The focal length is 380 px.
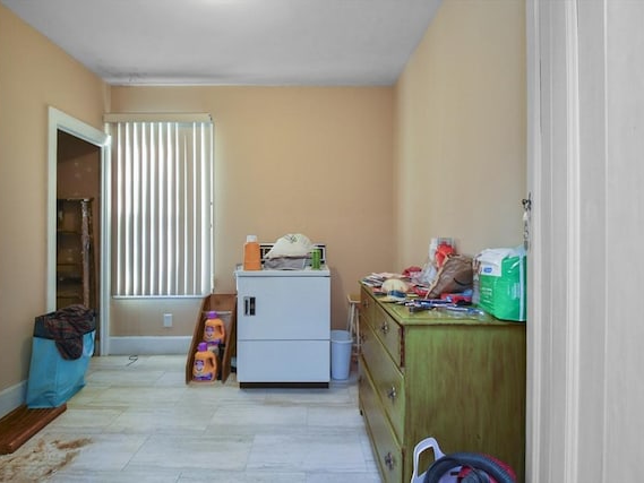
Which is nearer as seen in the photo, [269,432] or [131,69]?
[269,432]

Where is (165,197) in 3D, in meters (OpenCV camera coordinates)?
(-1.50, -0.42, 3.59)

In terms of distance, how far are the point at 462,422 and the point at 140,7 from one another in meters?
2.91

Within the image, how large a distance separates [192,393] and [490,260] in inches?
94.2

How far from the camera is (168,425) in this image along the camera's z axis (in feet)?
7.51

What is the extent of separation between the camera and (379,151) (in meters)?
3.66

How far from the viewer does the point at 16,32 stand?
2.51 meters

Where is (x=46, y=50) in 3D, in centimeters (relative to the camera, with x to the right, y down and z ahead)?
(-207, -144, 280)

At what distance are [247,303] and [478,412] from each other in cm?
188

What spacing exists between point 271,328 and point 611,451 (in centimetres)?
235

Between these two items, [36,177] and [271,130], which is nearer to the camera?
[36,177]

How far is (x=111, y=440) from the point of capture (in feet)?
6.96

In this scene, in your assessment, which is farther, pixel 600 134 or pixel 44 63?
pixel 44 63

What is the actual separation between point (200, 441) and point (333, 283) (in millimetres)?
1906

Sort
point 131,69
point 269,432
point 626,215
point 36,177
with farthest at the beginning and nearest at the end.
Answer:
point 131,69, point 36,177, point 269,432, point 626,215

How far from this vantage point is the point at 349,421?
91.9 inches

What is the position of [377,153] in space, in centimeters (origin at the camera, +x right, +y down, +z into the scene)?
(54, -86, 366)

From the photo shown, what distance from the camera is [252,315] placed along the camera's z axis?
2.76 meters

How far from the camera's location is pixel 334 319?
3.69 meters

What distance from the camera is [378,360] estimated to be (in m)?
1.74

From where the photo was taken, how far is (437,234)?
237 cm

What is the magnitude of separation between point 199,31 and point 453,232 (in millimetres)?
2251

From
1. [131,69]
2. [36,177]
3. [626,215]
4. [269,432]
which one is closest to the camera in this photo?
[626,215]
